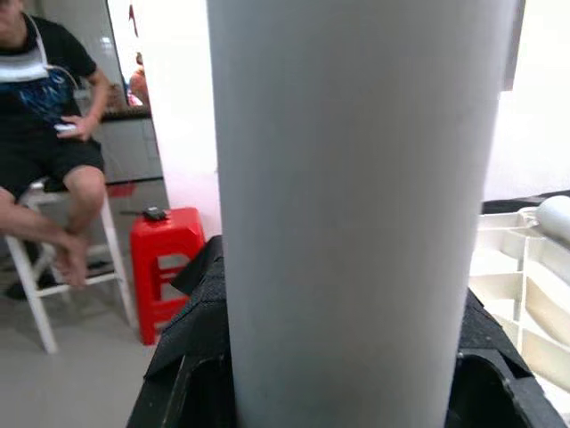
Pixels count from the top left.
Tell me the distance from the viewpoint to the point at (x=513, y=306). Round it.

30 centimetres.

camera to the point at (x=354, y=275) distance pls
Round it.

5 centimetres.

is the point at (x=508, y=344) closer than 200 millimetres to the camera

Yes.

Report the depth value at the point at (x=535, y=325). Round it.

28 centimetres.

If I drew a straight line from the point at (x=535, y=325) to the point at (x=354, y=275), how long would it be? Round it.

30 centimetres.

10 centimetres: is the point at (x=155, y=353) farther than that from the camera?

No.

